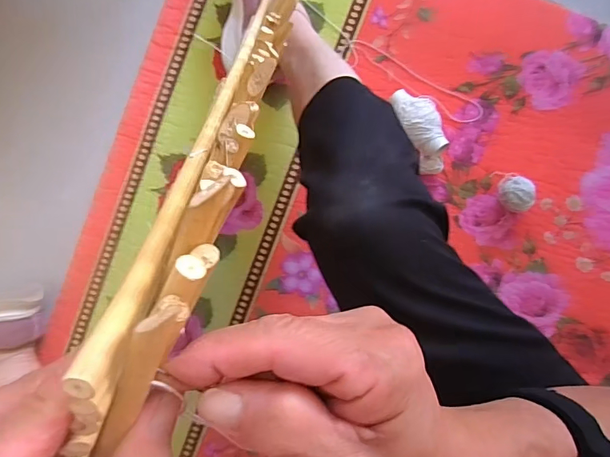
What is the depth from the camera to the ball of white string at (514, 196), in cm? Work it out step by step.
Edge pixels: (497, 193), (536, 193)
Real size across the view ≈ 5.5 cm
Apparent size = 536 − 497 = 39 px
Focal length ≈ 450 px
Distance = focal length × real size ÷ apparent size = 450 × 5.5 ÷ 39 = 63.5 cm
